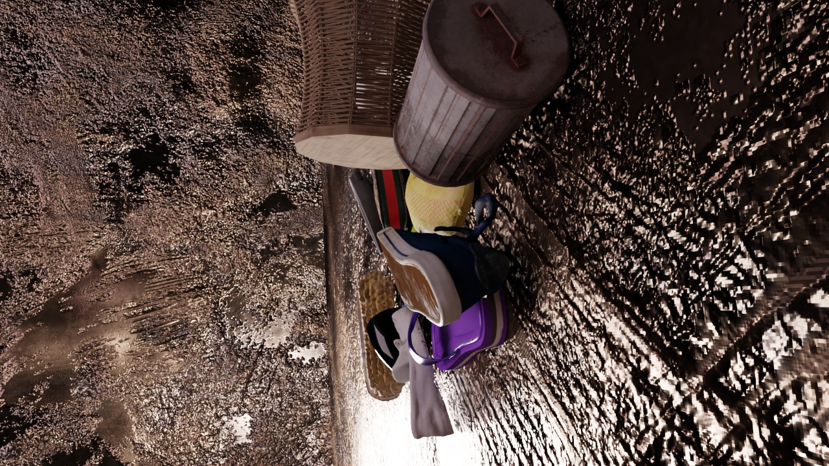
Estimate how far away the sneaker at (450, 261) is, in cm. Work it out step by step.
Opposite edges: (379, 242), (497, 203)
Physical span across the view ≈ 15.2 cm
Span in pixels = sqrt((497 - 379)^2 + (242 - 203)^2) = 124 px
Focal length ≈ 590 px
Distance from the camera = focal length * physical span / span in pixels = 590 * 15.2 / 124 = 72.3 cm
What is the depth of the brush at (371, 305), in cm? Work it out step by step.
Opposite edges: (373, 269), (385, 401)
Physical span across the view ≈ 27.3 cm
Span in pixels = sqrt((385 - 373)^2 + (401 - 269)^2) = 133 px
Distance from the camera = focal length * physical span / span in pixels = 590 * 27.3 / 133 = 121.1 cm
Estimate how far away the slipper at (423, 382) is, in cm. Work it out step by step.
Opposite edges: (395, 311), (436, 435)
Physical span across the view ≈ 21.0 cm
Span in pixels = sqrt((436 - 395)^2 + (435 - 311)^2) = 131 px
Distance from the camera = focal length * physical span / span in pixels = 590 * 21.0 / 131 = 94.6 cm
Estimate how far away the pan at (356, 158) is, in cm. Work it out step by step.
Opposite edges: (373, 98), (373, 243)
Physical span across the view ≈ 29.9 cm
Span in pixels = 243 - 98 = 145 px
Distance from the camera = focal length * physical span / span in pixels = 590 * 29.9 / 145 = 121.7 cm
